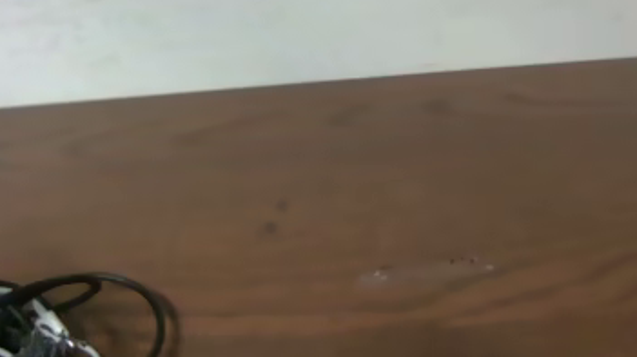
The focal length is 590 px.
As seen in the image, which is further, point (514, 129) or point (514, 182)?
point (514, 129)

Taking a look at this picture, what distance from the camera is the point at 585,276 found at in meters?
0.336

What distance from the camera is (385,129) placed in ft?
1.676

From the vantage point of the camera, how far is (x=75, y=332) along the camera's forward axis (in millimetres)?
343

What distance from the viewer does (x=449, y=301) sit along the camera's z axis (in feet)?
1.086

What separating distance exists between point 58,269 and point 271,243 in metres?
0.138

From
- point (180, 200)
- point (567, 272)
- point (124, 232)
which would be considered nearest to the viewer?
point (567, 272)

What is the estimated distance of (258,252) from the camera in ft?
1.265

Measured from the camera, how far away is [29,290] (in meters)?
0.322

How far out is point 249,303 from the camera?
0.347 metres

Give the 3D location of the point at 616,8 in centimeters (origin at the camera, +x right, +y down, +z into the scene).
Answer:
(29.4, -16.9, 56.0)

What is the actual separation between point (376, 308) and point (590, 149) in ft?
0.778

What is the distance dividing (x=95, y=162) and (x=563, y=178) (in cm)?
37.8

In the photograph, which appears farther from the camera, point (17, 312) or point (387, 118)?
point (387, 118)

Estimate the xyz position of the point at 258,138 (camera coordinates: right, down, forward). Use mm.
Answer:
(-51, -35, 516)

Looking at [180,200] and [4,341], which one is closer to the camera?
[4,341]

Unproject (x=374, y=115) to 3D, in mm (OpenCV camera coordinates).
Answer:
(52, -58, 533)

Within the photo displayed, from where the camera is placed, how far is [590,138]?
46.4 cm

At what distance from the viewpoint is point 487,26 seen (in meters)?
0.571

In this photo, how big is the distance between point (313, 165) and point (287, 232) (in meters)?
0.084

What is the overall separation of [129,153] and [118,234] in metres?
0.117

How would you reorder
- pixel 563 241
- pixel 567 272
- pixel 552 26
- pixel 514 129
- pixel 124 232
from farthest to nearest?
pixel 552 26, pixel 514 129, pixel 124 232, pixel 563 241, pixel 567 272

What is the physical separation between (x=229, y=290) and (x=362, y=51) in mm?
316
